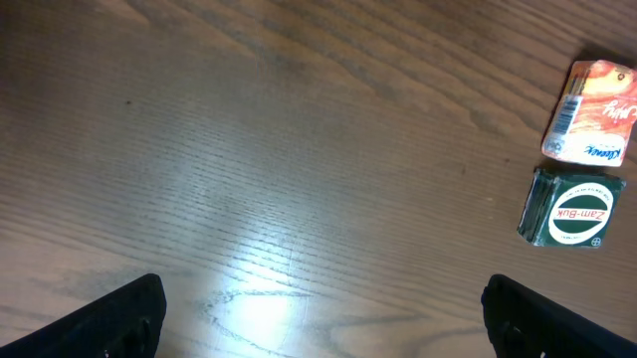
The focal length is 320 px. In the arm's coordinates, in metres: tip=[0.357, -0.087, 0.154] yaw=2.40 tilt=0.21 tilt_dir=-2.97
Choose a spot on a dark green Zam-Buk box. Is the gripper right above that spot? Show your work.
Dark green Zam-Buk box: at (571, 200)
Where the gripper would land: (292, 162)
Offset right in the image ~ 0.222 m
Offset up in the image ~ -0.027 m
Image right, in the arm's axes = (cos(yaw), sin(yaw)) = (cos(2.40), sin(2.40)) = (-0.737, 0.675)
Image up, in the arm's axes = (-sin(yaw), cos(yaw)) = (-0.675, -0.737)
Move = offset right * image right + offset up * image up = 0.222 * (-0.737, 0.675) + (-0.027) * (-0.675, -0.737) = (-0.145, 0.170) m
New position = tip + move = (0.357, -0.087) + (-0.145, 0.170) = (0.212, 0.083) m
Length of the move = sqrt((-0.145)**2 + 0.170**2) = 0.223 m
Lined up (within 0.02 m)? 0.223 >= 0.02, so no
